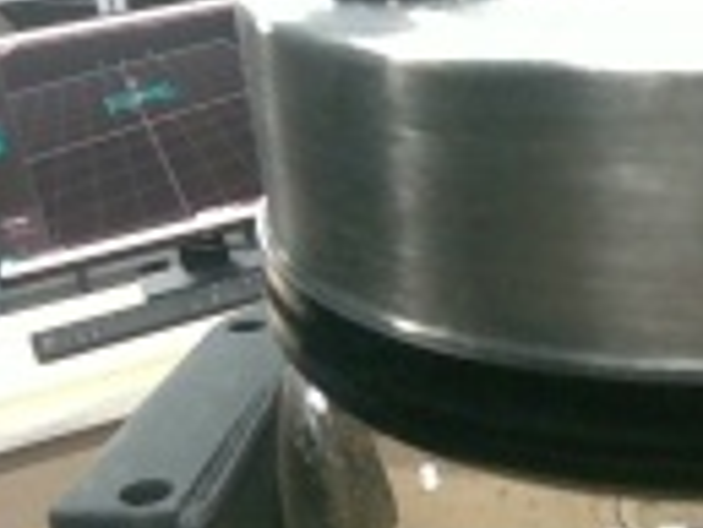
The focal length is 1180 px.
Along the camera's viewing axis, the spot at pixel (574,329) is 0.056 metres out.
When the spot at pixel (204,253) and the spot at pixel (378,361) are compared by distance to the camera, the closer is the spot at pixel (378,361).
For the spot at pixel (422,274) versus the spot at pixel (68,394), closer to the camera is the spot at pixel (422,274).
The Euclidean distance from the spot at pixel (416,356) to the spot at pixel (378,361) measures 0.003 metres.
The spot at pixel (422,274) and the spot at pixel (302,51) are 0.013 metres apart.
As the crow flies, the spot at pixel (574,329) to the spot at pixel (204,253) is 1.821 metres.
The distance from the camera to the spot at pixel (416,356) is 0.061 metres.
